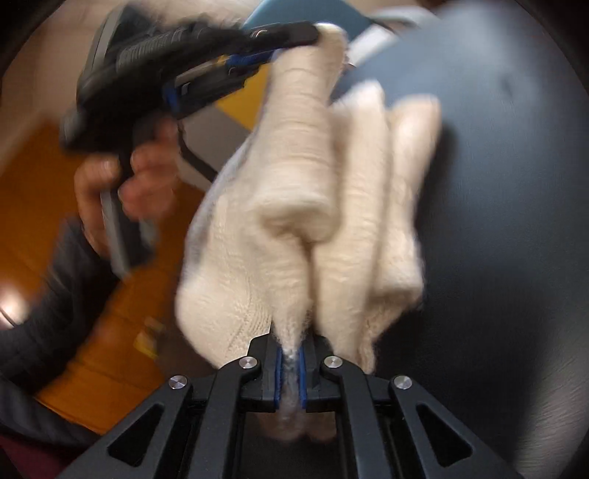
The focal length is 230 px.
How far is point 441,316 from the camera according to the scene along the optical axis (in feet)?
0.270

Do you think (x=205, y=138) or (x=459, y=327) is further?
(x=205, y=138)

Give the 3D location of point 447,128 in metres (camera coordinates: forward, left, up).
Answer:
(0.113, -0.112, 0.089)

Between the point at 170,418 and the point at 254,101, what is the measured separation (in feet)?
3.440

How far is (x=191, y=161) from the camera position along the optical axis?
119.1cm

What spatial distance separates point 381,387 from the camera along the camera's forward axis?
0.061m

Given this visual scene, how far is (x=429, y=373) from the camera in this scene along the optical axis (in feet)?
0.248

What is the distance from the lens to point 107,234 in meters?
0.134

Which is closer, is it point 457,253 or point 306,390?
point 306,390

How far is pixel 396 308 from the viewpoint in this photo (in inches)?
3.72

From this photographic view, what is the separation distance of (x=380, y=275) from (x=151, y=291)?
1452 millimetres

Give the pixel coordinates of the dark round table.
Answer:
(496, 184)

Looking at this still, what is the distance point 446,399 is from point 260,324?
93mm

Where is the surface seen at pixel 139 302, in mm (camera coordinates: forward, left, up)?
(1132, 906, -285)

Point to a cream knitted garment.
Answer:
[294,206]

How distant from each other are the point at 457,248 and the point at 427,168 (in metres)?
0.063

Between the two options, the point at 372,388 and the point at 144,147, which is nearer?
the point at 372,388

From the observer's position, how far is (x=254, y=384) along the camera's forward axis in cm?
6.5

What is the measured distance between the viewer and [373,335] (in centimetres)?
9.7
